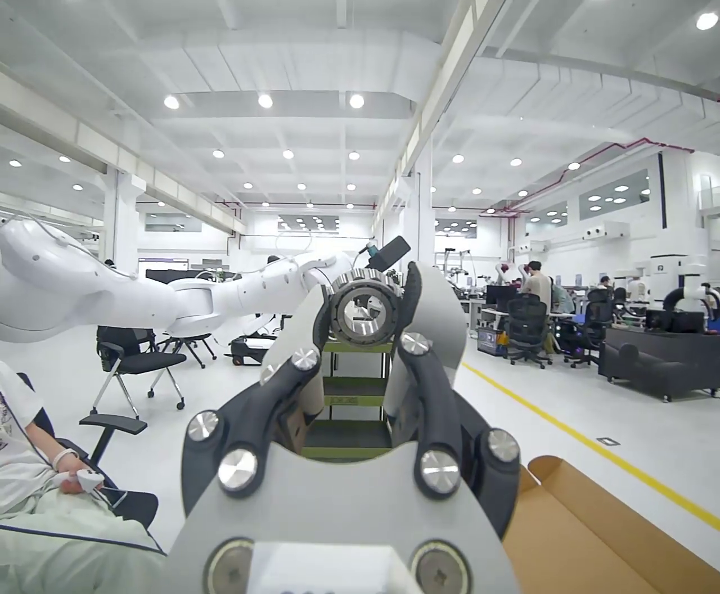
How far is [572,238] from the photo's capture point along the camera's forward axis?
537.0cm

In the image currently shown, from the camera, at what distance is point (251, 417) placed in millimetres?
69

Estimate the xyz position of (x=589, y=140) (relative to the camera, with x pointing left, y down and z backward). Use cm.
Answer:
(-366.7, -224.5, -388.2)

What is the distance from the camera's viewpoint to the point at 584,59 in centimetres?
266.4

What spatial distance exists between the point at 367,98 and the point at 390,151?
1.22 meters

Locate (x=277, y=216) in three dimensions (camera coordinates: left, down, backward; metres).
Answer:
(1.671, -1.481, -5.836)

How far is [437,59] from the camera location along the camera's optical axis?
8.789 feet

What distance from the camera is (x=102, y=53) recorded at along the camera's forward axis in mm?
2563

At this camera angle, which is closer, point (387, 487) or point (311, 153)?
point (387, 487)

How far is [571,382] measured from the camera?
2638mm

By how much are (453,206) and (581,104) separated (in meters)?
2.93

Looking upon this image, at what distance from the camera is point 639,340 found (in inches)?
90.01

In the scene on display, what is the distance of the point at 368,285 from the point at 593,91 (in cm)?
467.1

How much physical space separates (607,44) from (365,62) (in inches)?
101.41

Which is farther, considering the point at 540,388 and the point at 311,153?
the point at 311,153

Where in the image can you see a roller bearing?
(364,305)

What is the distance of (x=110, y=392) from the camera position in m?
2.21

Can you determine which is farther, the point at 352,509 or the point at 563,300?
the point at 563,300
